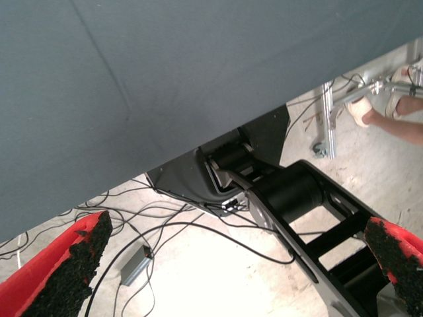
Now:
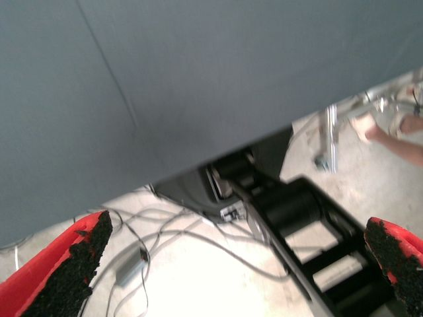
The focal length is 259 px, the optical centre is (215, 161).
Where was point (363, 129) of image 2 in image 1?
[360, 113]
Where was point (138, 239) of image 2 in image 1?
[141, 237]
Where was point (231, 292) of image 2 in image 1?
[237, 285]
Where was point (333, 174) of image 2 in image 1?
[332, 159]
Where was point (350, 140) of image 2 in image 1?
[347, 126]
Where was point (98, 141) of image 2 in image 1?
[91, 127]
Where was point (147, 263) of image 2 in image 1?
[152, 260]
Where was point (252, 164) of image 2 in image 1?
[251, 153]
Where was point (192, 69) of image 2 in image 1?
[183, 48]
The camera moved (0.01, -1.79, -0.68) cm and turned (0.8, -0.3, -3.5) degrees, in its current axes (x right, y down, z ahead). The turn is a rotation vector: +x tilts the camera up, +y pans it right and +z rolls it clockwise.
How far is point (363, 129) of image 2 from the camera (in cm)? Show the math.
Match in image 1: (360, 113)
Lens distortion: small
Corrected for the turn = (360, 113) rotated by (-0.8, 0.3, 3.5) degrees = (364, 126)
Parallax in y = 126 - 129 = -3 px, too small to triangulate
Depth: about 150.2 cm
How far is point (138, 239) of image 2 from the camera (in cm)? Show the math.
Match in image 1: (141, 237)
Lens distortion: small
Corrected for the turn = (141, 237) rotated by (-0.8, 0.3, 3.5) degrees = (138, 236)
Parallax in y = 236 - 239 = -3 px, too small to triangulate
Depth: about 129.0 cm
